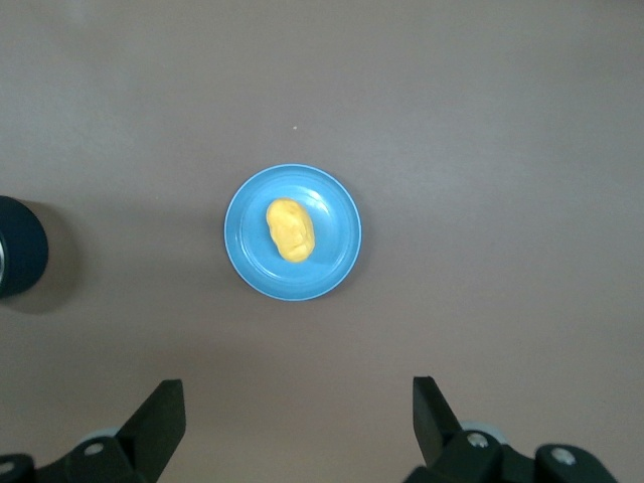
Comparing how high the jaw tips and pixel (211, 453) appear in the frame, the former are higher.
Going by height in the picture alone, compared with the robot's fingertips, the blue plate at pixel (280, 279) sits higher.
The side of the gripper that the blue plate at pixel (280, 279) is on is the left.
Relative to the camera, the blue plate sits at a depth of 0.582 meters.
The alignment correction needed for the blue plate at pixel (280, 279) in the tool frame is 0.051 meters to the left and 0.043 meters down.
